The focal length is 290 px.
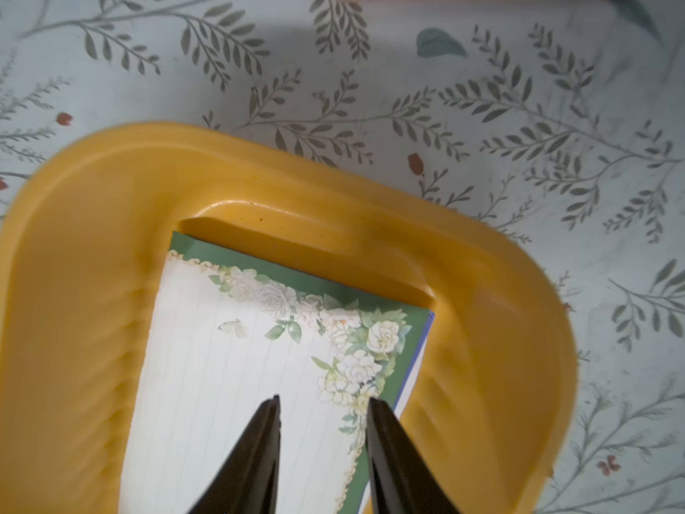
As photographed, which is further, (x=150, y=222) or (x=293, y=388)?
(x=293, y=388)

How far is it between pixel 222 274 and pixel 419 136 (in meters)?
0.11

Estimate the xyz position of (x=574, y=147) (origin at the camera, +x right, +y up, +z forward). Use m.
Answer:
(0.108, 0.048, 0.139)

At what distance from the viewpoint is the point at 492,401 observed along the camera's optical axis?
107 millimetres

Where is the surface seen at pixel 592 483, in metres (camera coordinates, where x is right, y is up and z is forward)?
(0.141, -0.119, 0.173)

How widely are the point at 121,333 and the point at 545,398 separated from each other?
0.16 meters

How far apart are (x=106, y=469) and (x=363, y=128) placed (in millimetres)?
194

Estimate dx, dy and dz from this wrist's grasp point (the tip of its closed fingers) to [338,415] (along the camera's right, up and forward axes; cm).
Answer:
(0.2, -2.3, 4.7)

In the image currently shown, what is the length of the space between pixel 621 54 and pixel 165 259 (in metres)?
0.22

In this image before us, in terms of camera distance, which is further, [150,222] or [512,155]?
[512,155]

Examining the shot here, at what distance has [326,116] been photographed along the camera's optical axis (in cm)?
13.0

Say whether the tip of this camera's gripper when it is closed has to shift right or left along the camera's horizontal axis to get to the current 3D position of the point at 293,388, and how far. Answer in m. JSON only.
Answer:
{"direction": "left", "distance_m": 0.020}

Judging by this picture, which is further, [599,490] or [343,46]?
[599,490]

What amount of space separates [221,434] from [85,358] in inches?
2.76

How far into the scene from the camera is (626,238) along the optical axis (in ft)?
0.49

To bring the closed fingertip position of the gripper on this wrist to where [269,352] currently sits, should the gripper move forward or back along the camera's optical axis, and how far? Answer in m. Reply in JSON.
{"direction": "forward", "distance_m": 0.039}

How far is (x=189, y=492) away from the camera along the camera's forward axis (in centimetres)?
14.7

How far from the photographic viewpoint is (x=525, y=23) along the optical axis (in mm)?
129

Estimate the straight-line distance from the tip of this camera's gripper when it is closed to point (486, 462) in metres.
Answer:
0.06

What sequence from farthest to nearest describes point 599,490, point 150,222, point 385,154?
point 599,490 → point 385,154 → point 150,222

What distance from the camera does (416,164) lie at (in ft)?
0.45

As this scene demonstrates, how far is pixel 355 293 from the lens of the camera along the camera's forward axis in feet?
0.43

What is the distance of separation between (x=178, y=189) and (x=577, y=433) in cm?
23.3

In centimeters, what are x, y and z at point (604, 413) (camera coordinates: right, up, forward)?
(14.1, -7.9, 16.5)

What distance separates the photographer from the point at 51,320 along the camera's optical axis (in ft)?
0.28

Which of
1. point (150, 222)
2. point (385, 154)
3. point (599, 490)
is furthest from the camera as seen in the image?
point (599, 490)

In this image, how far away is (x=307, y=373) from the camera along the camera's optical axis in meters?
0.14
